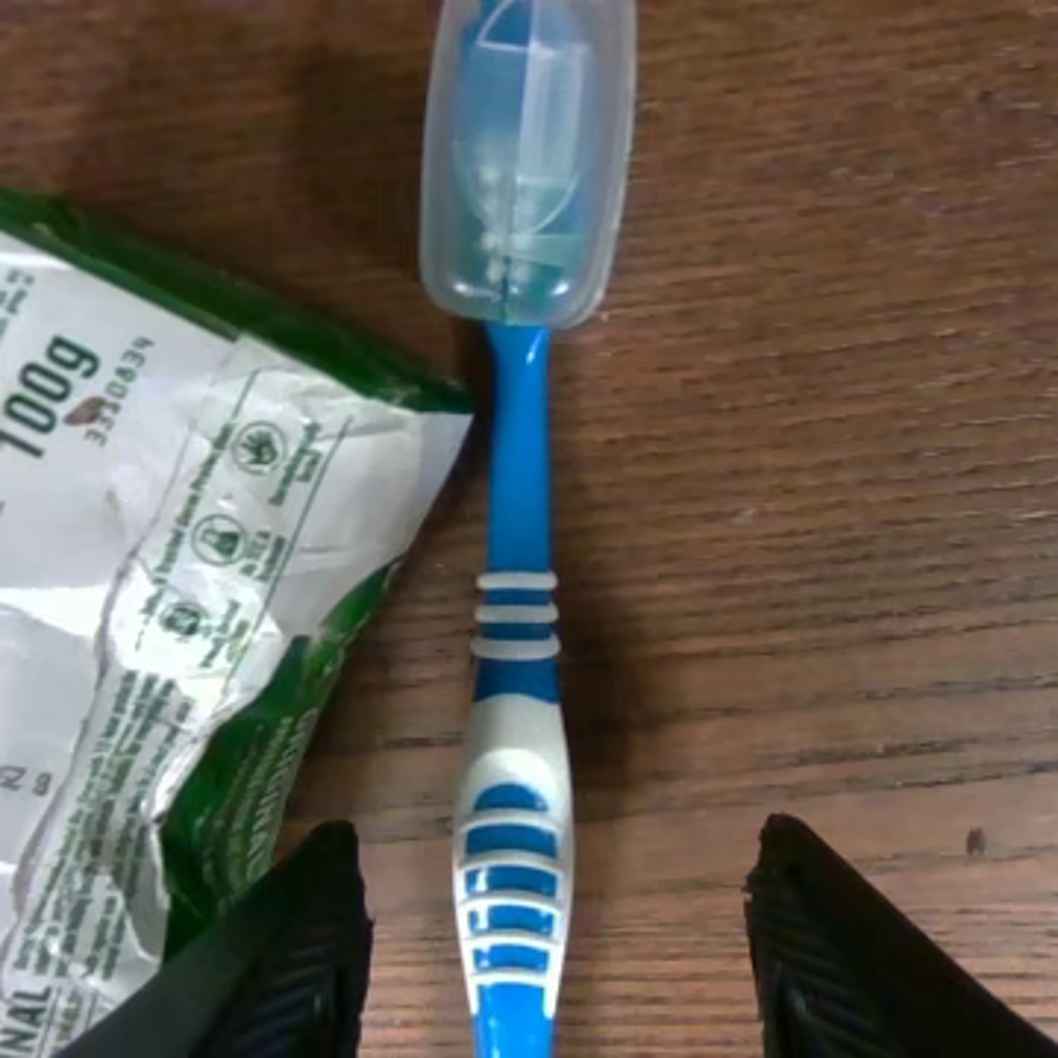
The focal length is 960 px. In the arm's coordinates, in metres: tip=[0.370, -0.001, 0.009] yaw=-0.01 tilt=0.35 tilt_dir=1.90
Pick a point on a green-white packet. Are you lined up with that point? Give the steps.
Green-white packet: at (116, 459)
Spot straight below the gripper: (559, 869)
Gap right in the image ≈ -0.036 m
Gap up in the image ≈ 0.041 m
Image right, in the arm's axes = (cos(yaw), sin(yaw)) = (cos(-0.01), sin(-0.01)) = (1.000, -0.010)
Image up, in the arm's axes = (-sin(yaw), cos(yaw)) = (0.010, 1.000)
Move = gap right * image right + gap up * image up = -0.036 * (1.000, -0.010) + 0.041 * (0.010, 1.000) = (-0.036, 0.041) m
Goal = tip + move = (0.370, -0.001) + (-0.036, 0.041) = (0.334, 0.040) m
Length of the move = sqrt((-0.036)^2 + 0.041^2) = 0.055 m
Lined up (within 0.02 m)? 0.055 >= 0.02, so no
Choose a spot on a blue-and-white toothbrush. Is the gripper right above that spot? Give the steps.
Blue-and-white toothbrush: at (536, 57)
Spot straight below the gripper: (559, 869)
Gap right in the image ≈ -0.003 m
Gap up in the image ≈ 0.076 m
Image right, in the arm's axes = (cos(yaw), sin(yaw)) = (cos(-0.01), sin(-0.01)) = (1.000, -0.010)
Image up, in the arm's axes = (-sin(yaw), cos(yaw)) = (0.010, 1.000)
Move = gap right * image right + gap up * image up = -0.003 * (1.000, -0.010) + 0.076 * (0.010, 1.000) = (-0.002, 0.076) m
Goal = tip + move = (0.370, -0.001) + (-0.002, 0.076) = (0.368, 0.075) m
Length of the move = sqrt((-0.002)^2 + 0.076^2) = 0.076 m
Lined up (within 0.02 m)? 0.076 >= 0.02, so no
